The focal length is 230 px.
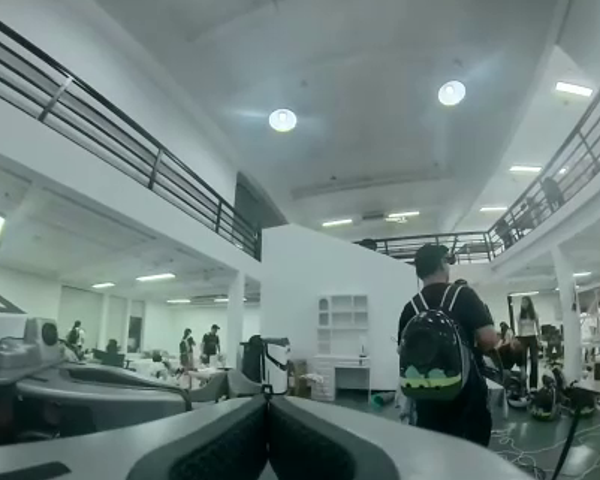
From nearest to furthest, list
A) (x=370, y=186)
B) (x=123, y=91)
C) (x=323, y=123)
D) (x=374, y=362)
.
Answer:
1. (x=123, y=91)
2. (x=374, y=362)
3. (x=323, y=123)
4. (x=370, y=186)

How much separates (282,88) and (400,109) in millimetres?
3677

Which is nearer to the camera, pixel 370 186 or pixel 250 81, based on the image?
pixel 250 81

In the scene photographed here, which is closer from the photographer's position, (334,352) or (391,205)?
(334,352)

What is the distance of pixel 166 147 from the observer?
448.8 cm

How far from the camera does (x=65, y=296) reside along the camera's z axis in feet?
19.18

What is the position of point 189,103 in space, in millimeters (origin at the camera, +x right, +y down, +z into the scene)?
(-2892, -3916, 5602)

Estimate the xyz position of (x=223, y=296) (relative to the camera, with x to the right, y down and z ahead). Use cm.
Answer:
(-326.4, 239.5, 915.5)

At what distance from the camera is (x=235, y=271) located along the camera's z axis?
222.89 inches

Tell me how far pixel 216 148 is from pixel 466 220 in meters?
12.15

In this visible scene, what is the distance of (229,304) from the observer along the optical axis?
544.0cm

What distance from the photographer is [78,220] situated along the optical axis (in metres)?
3.12

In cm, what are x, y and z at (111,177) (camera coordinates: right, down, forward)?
(-269.9, -106.1, 270.1)

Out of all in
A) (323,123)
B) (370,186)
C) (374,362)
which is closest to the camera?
(374,362)

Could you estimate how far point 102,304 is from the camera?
730.5cm

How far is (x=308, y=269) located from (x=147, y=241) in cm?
411.5

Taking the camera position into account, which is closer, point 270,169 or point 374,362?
point 374,362

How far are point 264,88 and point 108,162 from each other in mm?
4709

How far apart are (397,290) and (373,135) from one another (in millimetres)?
5354

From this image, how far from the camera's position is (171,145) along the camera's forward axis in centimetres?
467.1

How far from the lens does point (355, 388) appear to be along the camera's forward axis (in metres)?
4.83

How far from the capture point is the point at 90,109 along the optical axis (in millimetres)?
2627

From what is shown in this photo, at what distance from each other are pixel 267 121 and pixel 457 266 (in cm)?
785.9
